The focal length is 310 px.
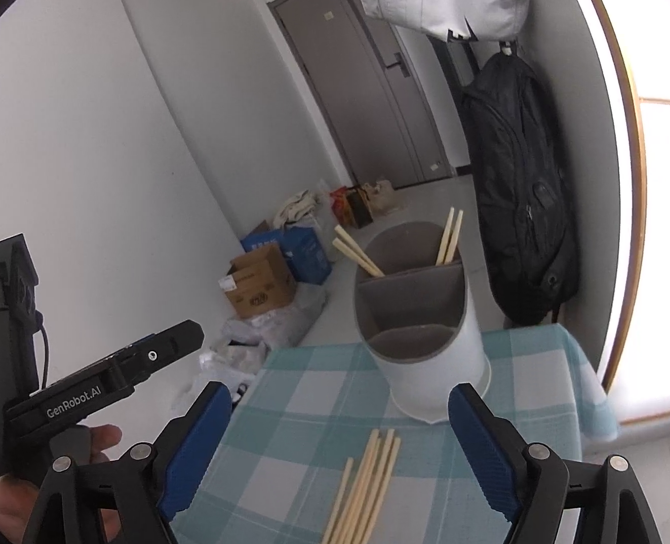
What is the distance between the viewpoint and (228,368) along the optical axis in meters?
1.013

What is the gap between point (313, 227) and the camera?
1635 mm

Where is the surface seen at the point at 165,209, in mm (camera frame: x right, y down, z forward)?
(-717, -277, 1169)

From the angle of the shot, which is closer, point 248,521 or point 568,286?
point 248,521

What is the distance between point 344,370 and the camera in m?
0.420

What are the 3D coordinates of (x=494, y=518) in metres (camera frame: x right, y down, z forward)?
(0.132, 0.201, 0.172)

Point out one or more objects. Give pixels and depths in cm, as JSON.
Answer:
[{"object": "holder", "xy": [434, 375], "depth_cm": 25.1}]

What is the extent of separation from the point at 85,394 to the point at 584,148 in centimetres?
51.0

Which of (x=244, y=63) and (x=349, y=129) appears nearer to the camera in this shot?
(x=244, y=63)

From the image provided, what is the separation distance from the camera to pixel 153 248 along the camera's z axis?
1099 millimetres

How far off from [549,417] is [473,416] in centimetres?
23.7

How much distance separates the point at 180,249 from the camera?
121.1 centimetres

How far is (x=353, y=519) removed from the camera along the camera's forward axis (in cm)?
22.4

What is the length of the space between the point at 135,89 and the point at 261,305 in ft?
3.926

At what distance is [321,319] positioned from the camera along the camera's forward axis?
1354mm

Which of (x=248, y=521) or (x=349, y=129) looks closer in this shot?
(x=248, y=521)

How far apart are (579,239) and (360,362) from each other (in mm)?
409

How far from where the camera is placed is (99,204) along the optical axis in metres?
0.903
